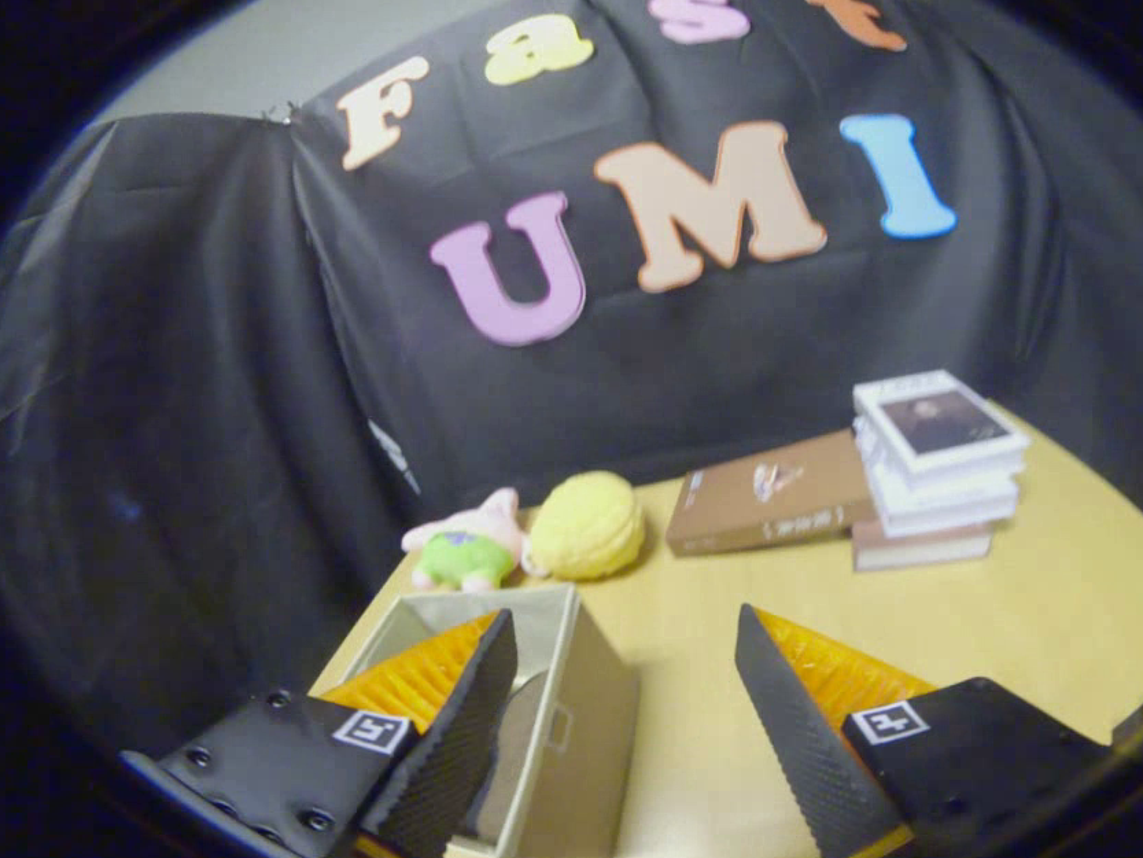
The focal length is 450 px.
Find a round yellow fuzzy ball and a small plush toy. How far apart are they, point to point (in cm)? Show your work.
Round yellow fuzzy ball: at (586, 533), depth: about 55.5 cm
Small plush toy: at (471, 547), depth: about 58.3 cm
Offset in the image plane: about 16.9 cm
Depth offset = 58.3 - 55.5 = 2.8 cm
Distance = sqrt(offset in the image plane^2 + depth offset^2) = sqrt(16.9^2 + 2.8^2) = 17.1 cm
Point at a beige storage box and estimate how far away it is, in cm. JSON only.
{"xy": [568, 714], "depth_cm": 25.2}
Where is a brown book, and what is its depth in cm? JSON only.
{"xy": [788, 494], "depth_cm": 55.0}
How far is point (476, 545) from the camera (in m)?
0.587
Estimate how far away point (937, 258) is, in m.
0.680
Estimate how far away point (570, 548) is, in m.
0.550
